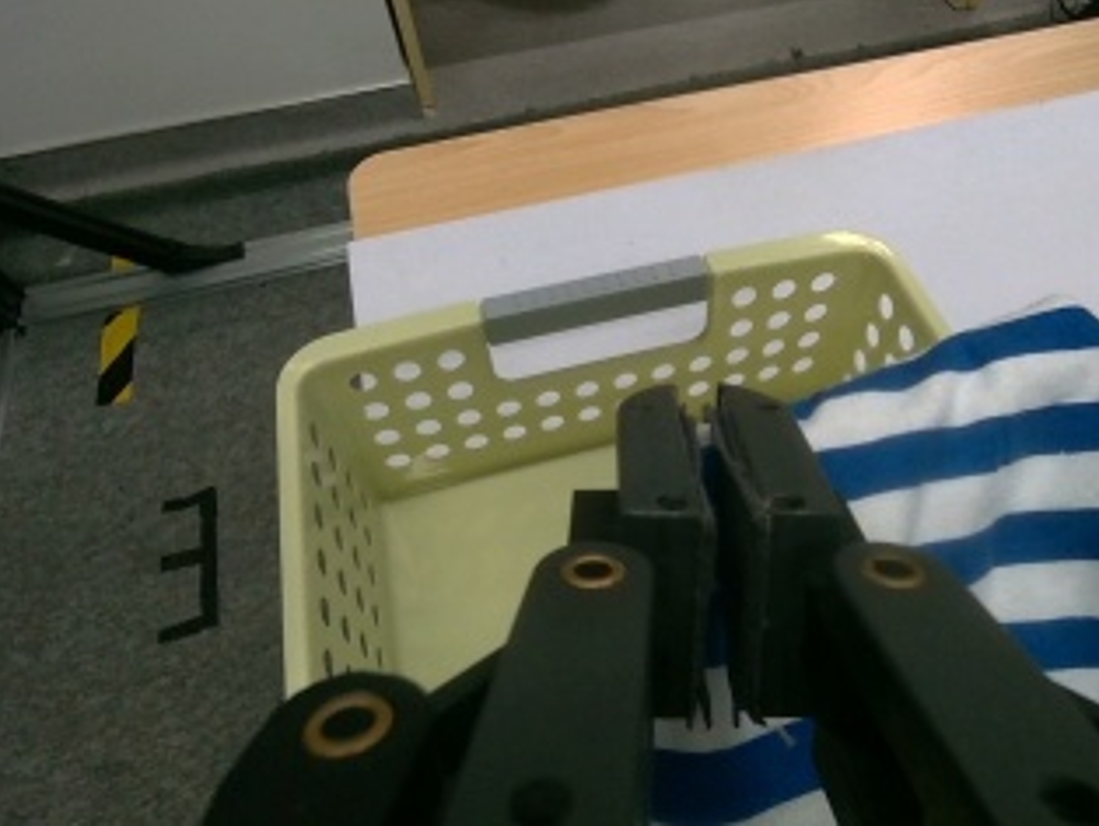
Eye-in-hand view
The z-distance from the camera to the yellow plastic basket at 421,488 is 30.1 cm.
